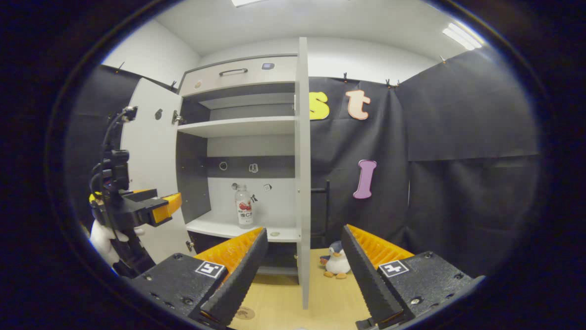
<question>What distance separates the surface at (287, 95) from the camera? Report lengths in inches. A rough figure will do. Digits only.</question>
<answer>24</answer>
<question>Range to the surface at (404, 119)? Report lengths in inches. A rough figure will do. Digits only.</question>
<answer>35</answer>
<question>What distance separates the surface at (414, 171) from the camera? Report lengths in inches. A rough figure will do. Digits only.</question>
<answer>33</answer>
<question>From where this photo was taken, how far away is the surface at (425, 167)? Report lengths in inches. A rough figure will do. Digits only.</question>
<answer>30</answer>
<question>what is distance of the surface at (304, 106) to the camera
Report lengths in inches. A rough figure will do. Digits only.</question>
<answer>10</answer>
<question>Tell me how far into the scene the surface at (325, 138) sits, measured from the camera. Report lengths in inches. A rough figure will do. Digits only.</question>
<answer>39</answer>
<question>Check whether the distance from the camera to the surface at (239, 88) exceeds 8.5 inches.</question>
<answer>Yes.</answer>
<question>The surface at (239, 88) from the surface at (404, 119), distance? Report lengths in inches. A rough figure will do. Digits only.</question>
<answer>43</answer>
